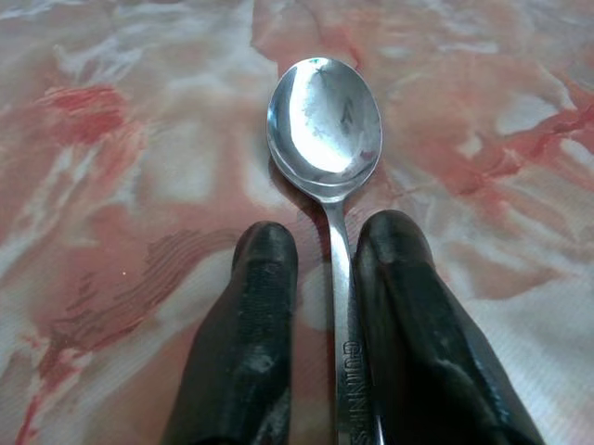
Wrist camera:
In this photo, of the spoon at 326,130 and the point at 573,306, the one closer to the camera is the point at 573,306.
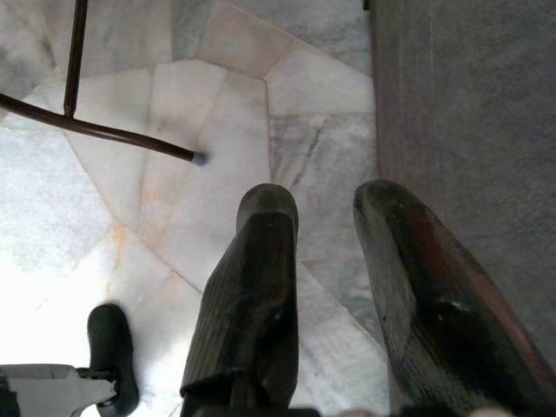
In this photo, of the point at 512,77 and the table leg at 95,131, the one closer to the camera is the point at 512,77.
